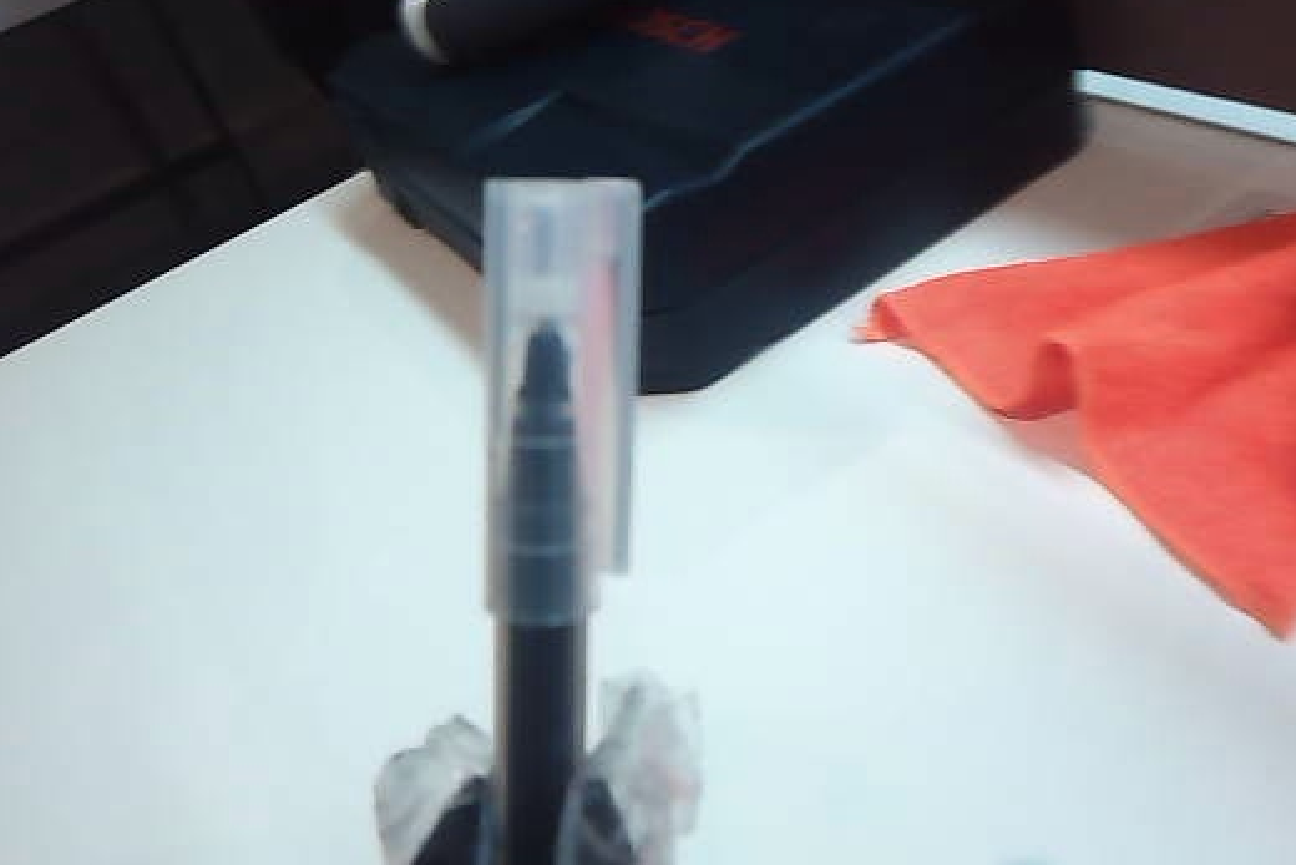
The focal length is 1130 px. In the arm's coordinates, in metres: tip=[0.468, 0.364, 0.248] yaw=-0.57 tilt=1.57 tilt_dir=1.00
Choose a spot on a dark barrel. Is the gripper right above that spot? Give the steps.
Dark barrel: pixel (539, 716)
Spot straight below the gripper: (536, 803)
Offset right in the picture ≈ 0.003 m
Offset up in the picture ≈ 0.003 m
Picture right, in the arm's axes = (cos(yaw), sin(yaw)) = (cos(-0.57), sin(-0.57)) = (0.842, -0.540)
Picture up, in the arm's axes = (-sin(yaw), cos(yaw)) = (0.540, 0.842)
Move = offset right × picture right + offset up × picture up = 0.003 × (0.842, -0.540) + 0.003 × (0.540, 0.842) = (0.004, 0.001) m
Target = tip + move = (0.468, 0.364) + (0.004, 0.001) = (0.472, 0.365) m
Distance to move = √(0.004² + 0.001²) = 0.004 m
Lined up (within 0.02 m)? 0.004 < 0.02, so yes
